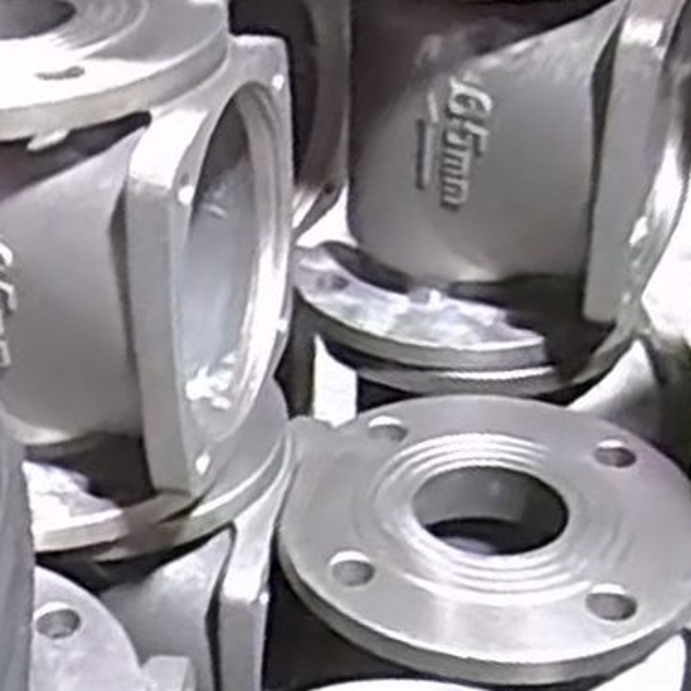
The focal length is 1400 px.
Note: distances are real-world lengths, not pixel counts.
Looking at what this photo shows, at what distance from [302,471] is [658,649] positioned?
0.566 feet

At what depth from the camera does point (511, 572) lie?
0.57 metres

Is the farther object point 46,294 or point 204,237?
point 204,237

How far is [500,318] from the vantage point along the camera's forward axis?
0.71m

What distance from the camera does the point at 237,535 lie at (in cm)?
61.3

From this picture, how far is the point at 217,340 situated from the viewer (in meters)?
0.63

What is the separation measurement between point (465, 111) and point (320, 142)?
0.394 ft

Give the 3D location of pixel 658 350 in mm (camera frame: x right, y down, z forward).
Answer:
(161, 3, 747)

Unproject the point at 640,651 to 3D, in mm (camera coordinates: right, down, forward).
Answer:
(116, 121, 559)

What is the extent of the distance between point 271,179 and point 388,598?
178 millimetres

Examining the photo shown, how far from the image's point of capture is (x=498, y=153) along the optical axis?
0.64m

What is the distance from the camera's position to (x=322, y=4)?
68.0 centimetres

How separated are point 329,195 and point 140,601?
253mm

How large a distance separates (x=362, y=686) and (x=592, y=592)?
0.343ft

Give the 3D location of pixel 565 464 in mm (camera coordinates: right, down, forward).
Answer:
(97, 53, 636)

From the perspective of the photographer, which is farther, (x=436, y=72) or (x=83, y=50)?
(x=436, y=72)

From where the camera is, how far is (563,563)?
0.57 meters

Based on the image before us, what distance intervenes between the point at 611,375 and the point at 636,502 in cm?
15.5

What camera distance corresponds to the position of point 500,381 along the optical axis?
68.9cm

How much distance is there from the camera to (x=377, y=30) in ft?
2.19
